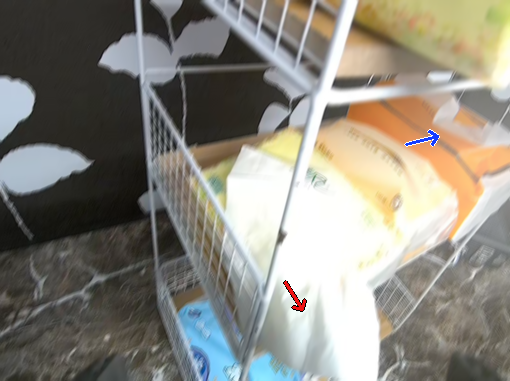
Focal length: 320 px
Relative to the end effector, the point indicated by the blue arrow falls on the right.
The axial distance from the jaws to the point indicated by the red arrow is 5.2 centimetres.
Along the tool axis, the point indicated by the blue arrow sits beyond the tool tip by 20.6 centimetres.
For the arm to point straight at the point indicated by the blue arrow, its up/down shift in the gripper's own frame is 0.2 centimetres up.
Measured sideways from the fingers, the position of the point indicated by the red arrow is 0.5 centimetres right.
